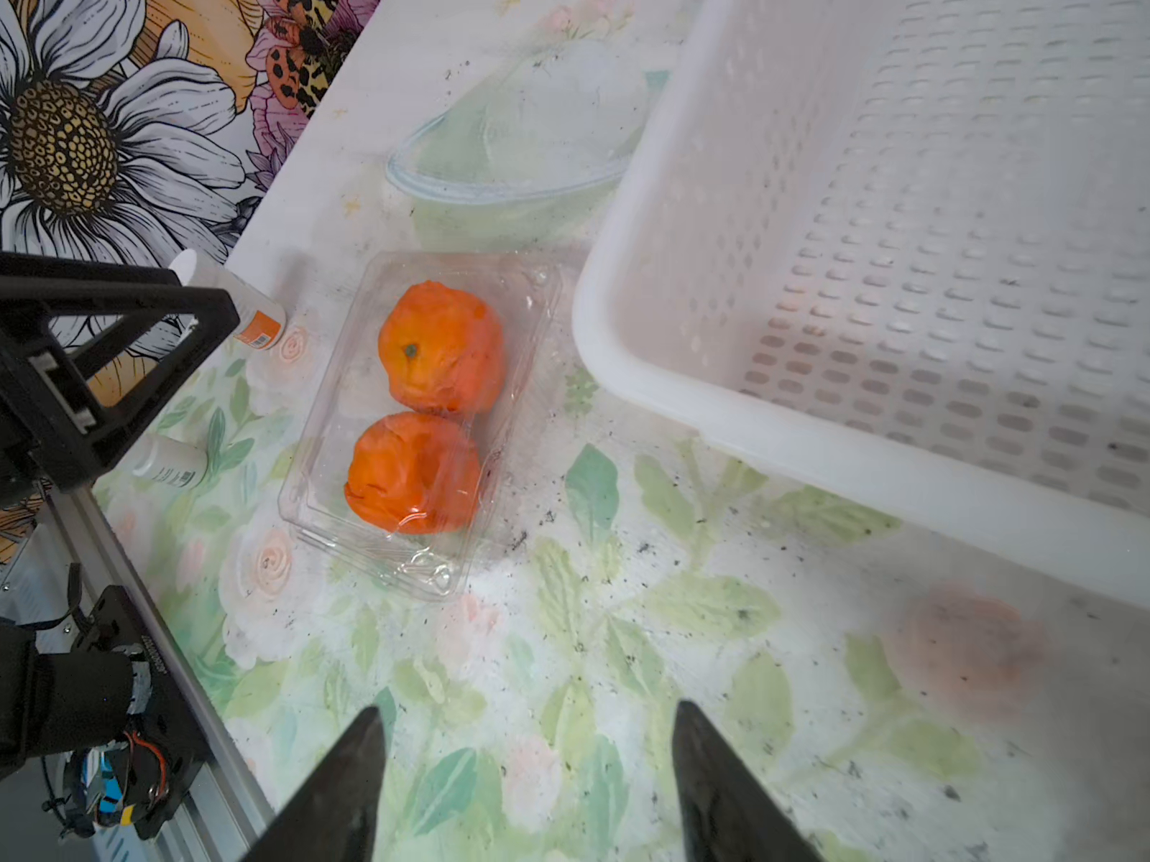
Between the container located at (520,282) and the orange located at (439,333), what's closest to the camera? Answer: orange
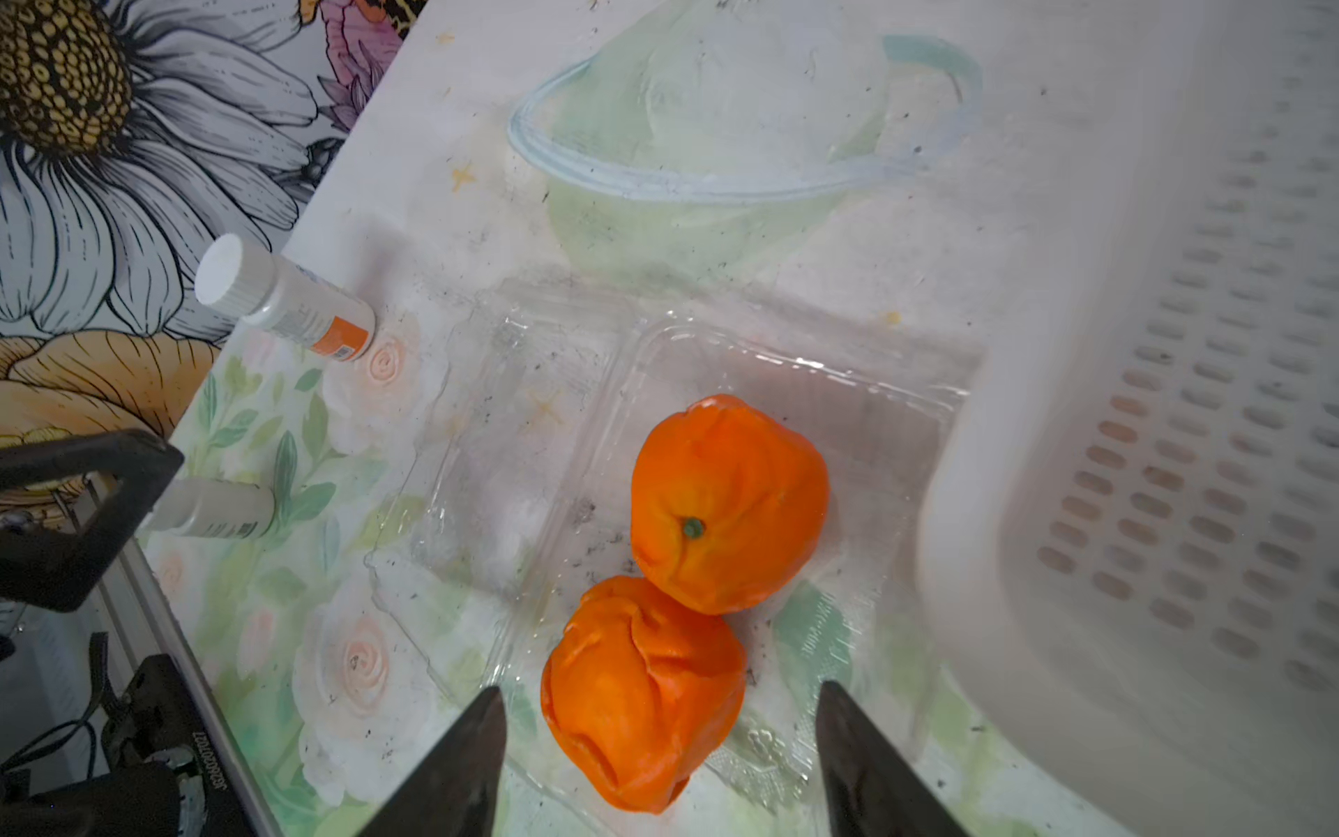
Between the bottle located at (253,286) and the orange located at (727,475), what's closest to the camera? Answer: orange
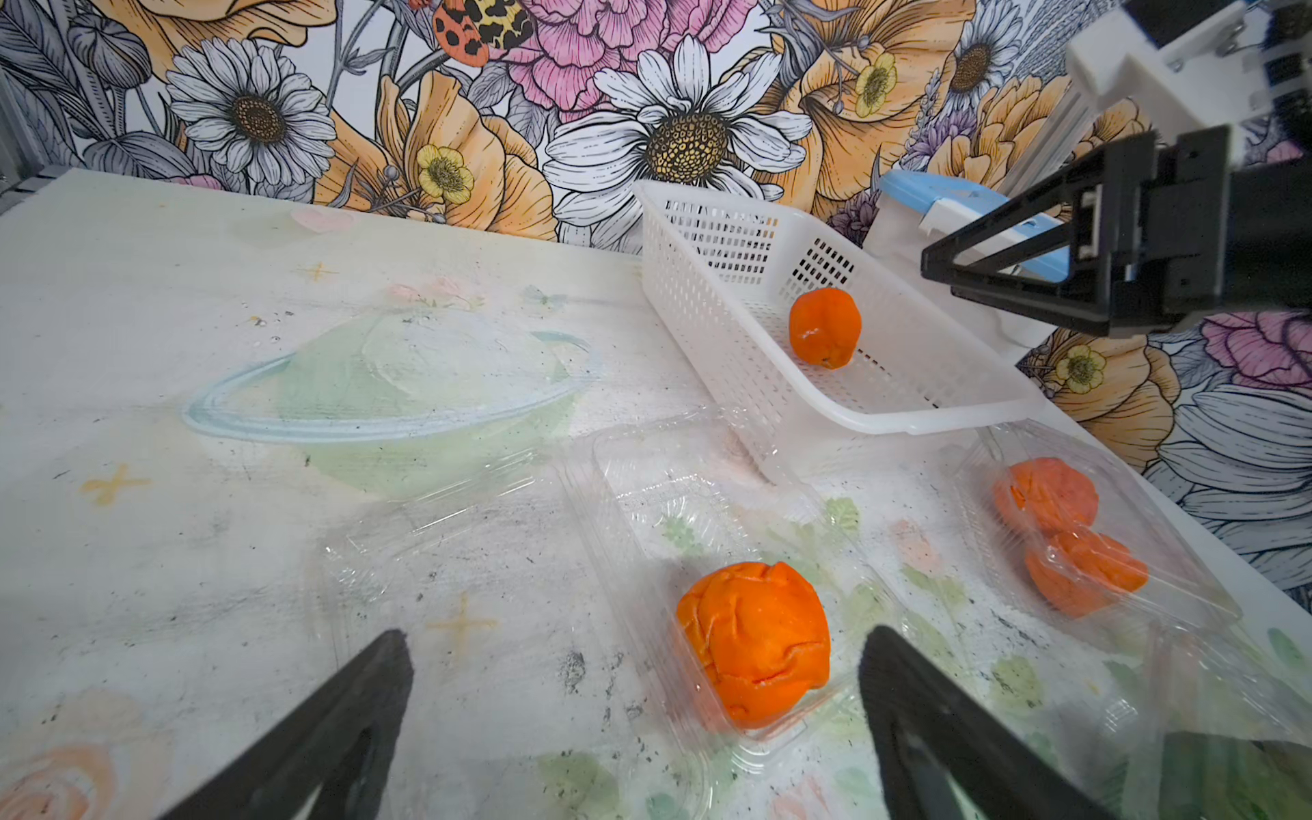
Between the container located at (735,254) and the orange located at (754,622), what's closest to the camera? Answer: orange
